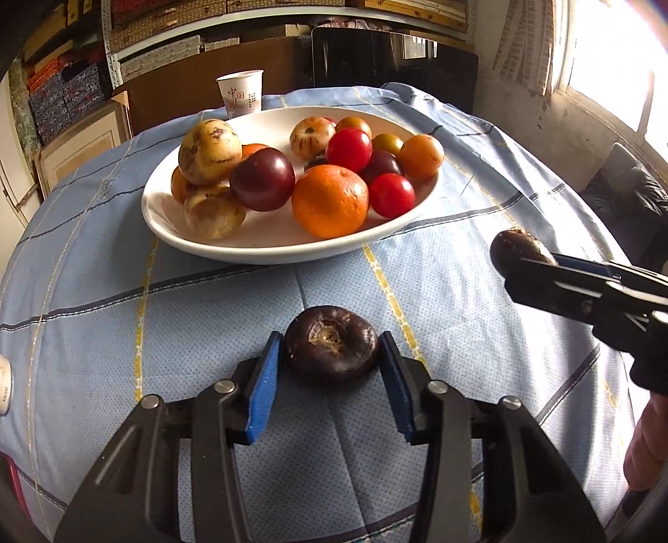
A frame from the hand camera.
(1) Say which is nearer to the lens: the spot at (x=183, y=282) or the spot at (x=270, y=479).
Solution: spot at (x=270, y=479)
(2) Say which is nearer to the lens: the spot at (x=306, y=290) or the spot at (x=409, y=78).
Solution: spot at (x=306, y=290)
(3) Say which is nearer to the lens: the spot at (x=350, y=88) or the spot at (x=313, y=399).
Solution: spot at (x=313, y=399)
